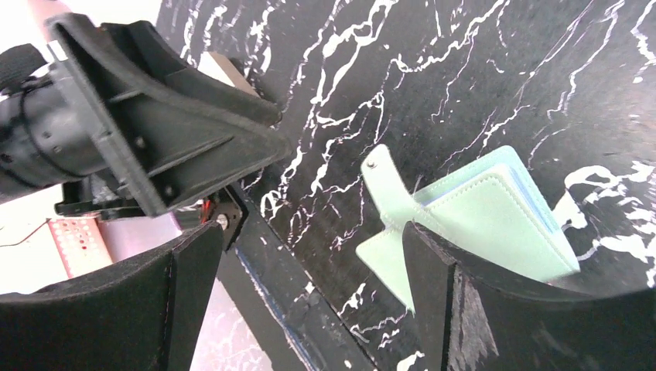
<question>Where does the small sage-green folding card holder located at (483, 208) sit laterally compared with the fingertips?</question>
<answer>right: 9.2 centimetres</answer>
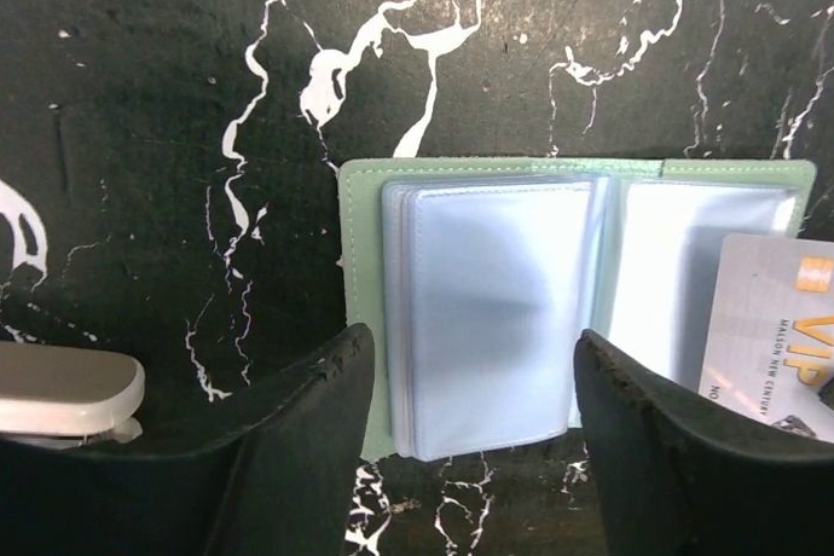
<question>Where does the pale credit card sit laterally compared with the fingertips?</question>
<answer>right: 10.5 centimetres</answer>
